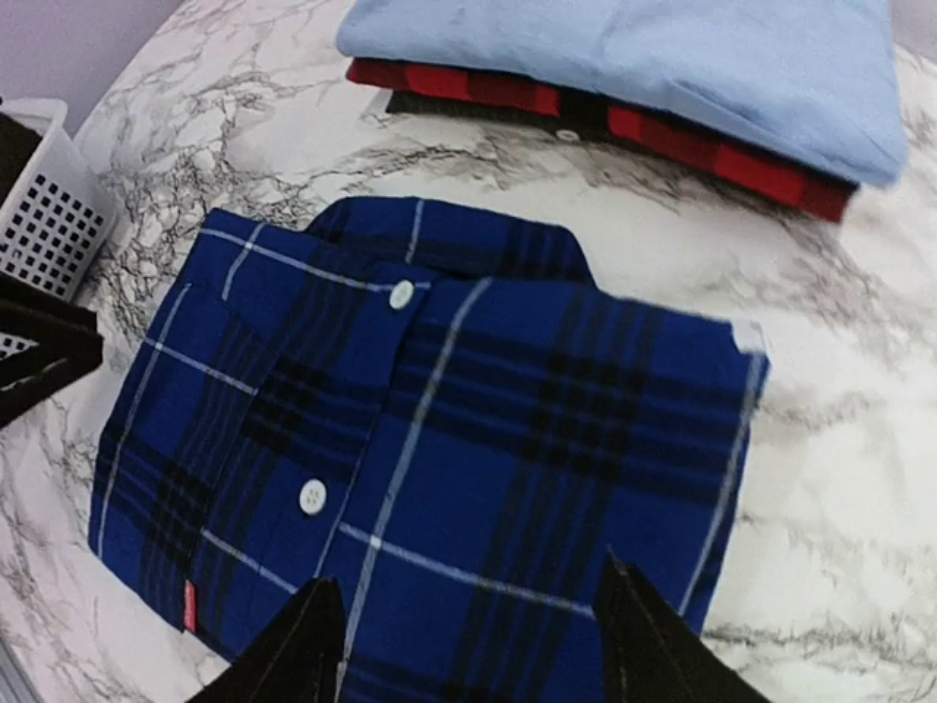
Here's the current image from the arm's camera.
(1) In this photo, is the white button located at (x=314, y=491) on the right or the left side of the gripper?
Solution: Left
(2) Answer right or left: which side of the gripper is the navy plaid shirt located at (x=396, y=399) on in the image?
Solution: Left
